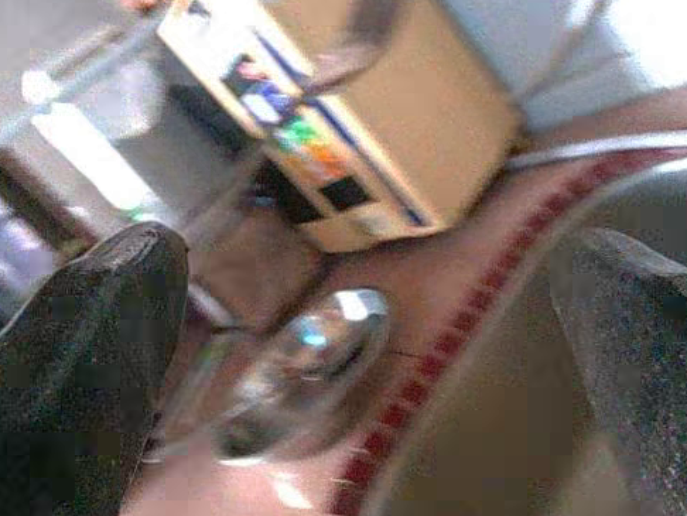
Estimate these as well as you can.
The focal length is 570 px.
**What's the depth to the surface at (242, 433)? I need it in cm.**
41.7cm

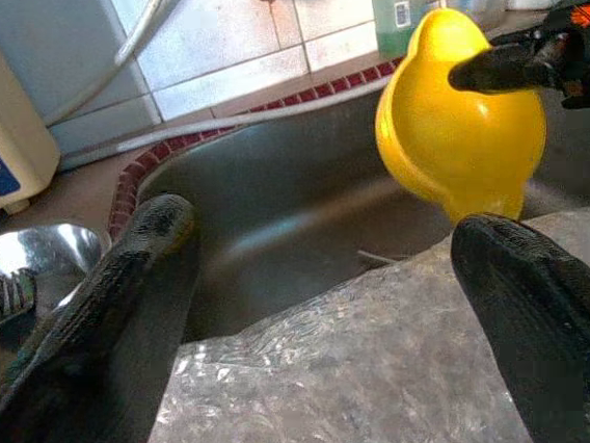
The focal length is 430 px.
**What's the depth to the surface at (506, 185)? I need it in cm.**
26.2cm

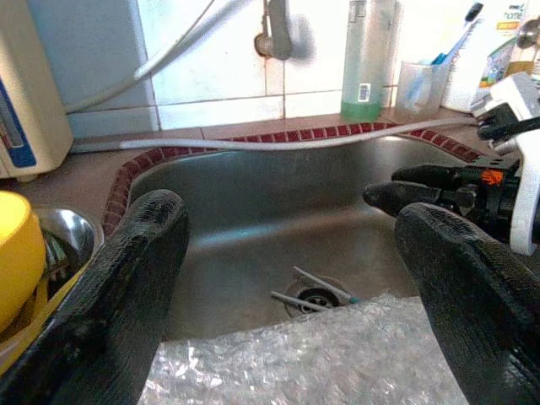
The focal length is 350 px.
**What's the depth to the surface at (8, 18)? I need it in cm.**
28.3cm

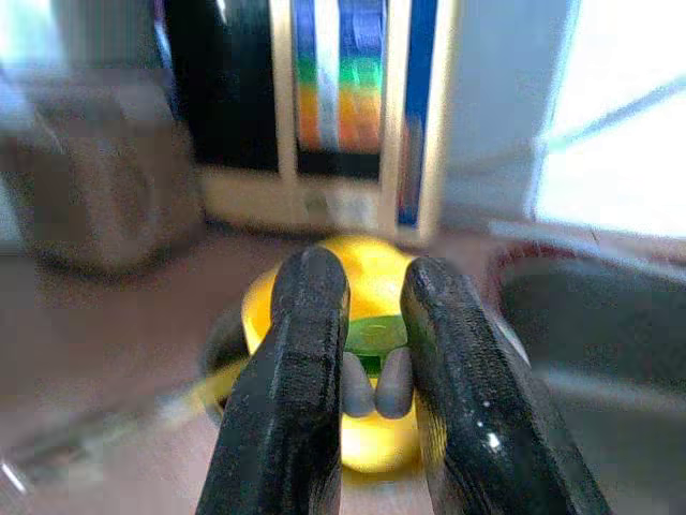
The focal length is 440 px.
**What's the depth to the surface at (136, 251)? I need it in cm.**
32.0cm

